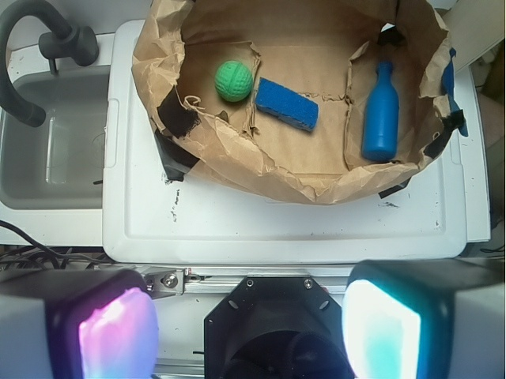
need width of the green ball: about 0.039 metres
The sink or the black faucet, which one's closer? the black faucet
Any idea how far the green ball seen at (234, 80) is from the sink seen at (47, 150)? about 0.261 metres
